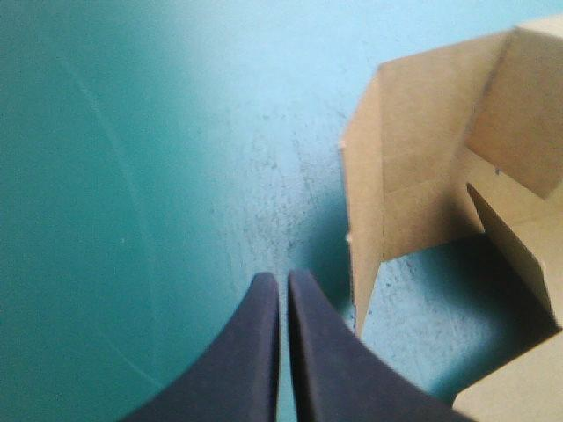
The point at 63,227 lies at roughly 15.2 inches from the camera.
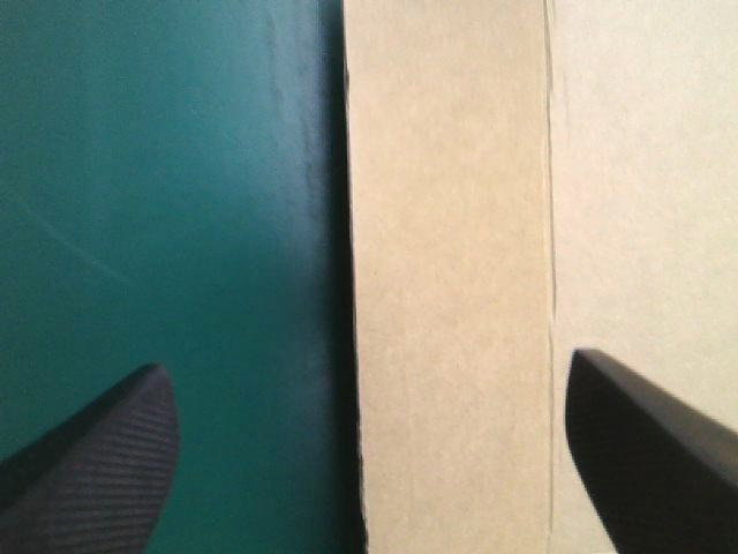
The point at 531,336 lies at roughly 9.4 inches from the camera.
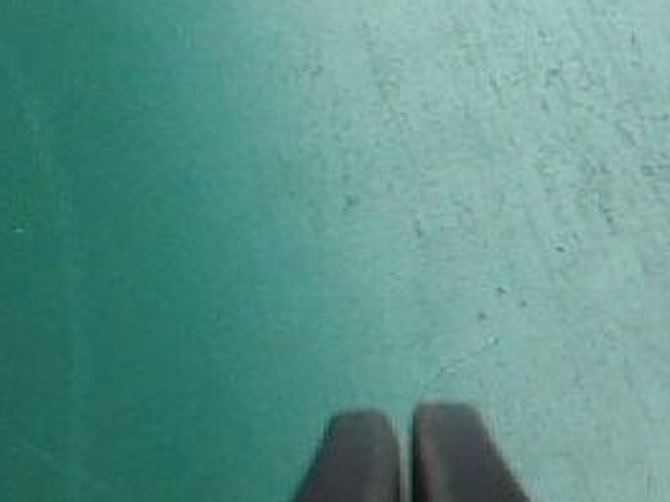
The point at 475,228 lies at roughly 20.4 inches from the camera.
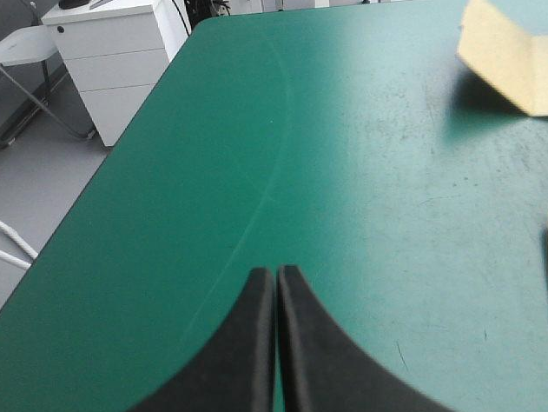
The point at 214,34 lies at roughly 27.1 inches from the camera.
